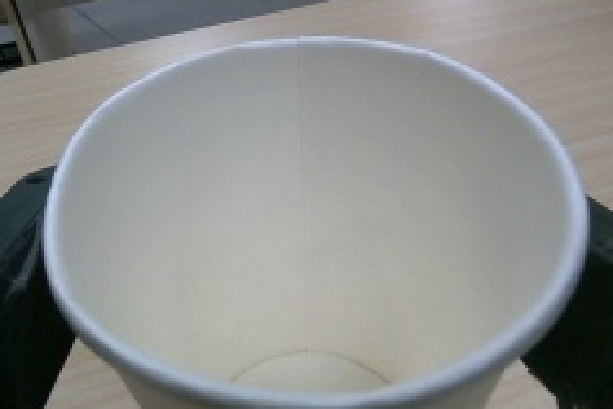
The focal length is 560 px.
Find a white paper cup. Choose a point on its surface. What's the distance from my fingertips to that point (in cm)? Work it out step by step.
Where the fingertips would meet: at (288, 193), depth: about 11.4 cm
White paper cup: at (314, 231), depth: about 11.4 cm
Ahead = object depth - fingertip depth = 11.4 - 11.4 = 0.0 cm
Right of the fingertips: about 0.5 cm
Down from the fingertips: about 0.8 cm
Distance = sqrt(ahead^2 + right^2 + down^2) = sqrt(0.0^2 + 0.5^2 + 0.8^2) = 0.9 cm
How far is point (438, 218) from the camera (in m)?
0.093
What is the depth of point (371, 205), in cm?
10.3
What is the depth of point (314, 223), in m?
0.113
